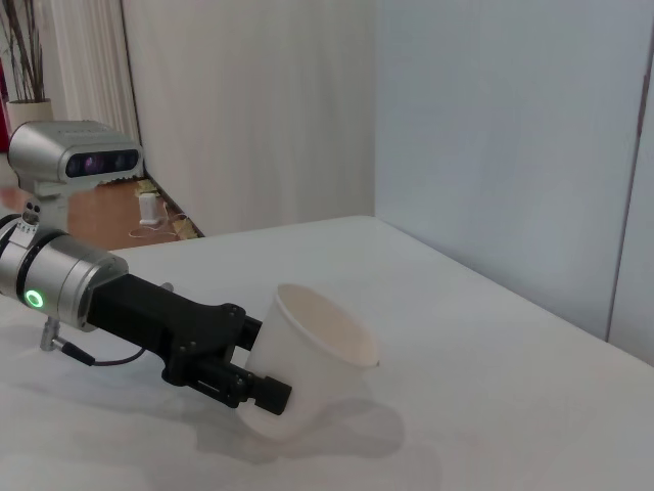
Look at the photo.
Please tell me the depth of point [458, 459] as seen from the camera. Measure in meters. 0.388 m.
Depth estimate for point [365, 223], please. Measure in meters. 0.834 m.
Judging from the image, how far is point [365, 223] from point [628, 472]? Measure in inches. 20.0 in.
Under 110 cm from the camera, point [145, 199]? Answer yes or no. No.
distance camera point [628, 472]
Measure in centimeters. 37.4 cm.
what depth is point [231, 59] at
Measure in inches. 59.6 in.
